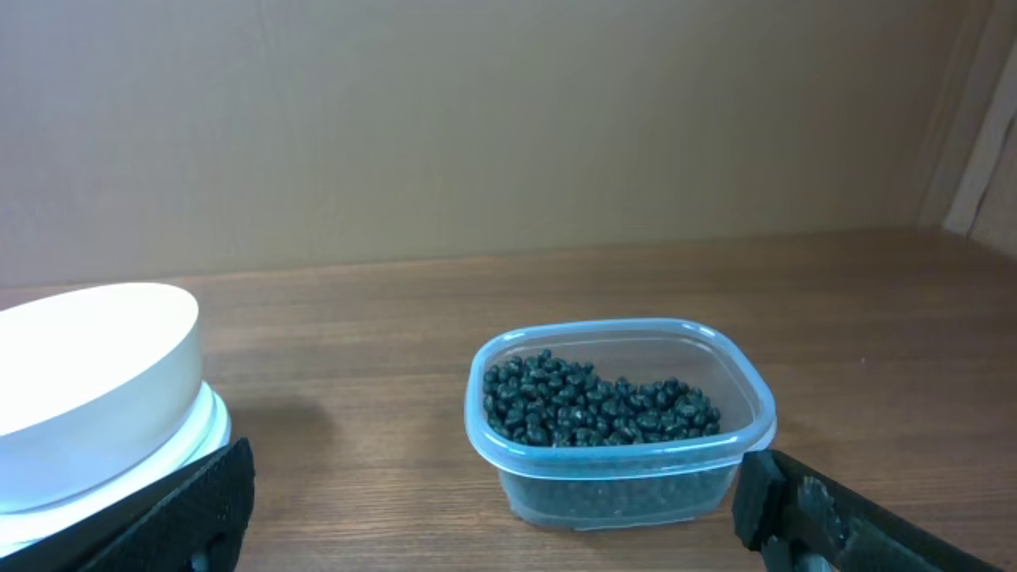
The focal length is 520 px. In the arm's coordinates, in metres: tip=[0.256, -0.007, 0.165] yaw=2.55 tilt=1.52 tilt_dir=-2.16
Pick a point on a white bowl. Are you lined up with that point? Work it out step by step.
White bowl: pixel (100, 343)
Going straight down, the gripper lands: below the picture
Error right in the picture ≈ -0.298 m
Error up in the picture ≈ 0.237 m
Picture right, in the arm's axes = (cos(yaw), sin(yaw)) = (cos(2.55), sin(2.55)) = (-0.830, 0.558)
Picture up, in the arm's axes = (-sin(yaw), cos(yaw)) = (-0.558, -0.830)
Move = error right · picture right + error up · picture up = -0.298 · (-0.830, 0.558) + 0.237 · (-0.558, -0.830) = (0.115, -0.363) m
Goal = tip + move = (0.256, -0.007) + (0.115, -0.363) = (0.371, -0.370) m
Length of the move = √(0.115² + (-0.363)²) = 0.381 m
Lined up (within 0.02 m)? 0.381 ≥ 0.02, so no
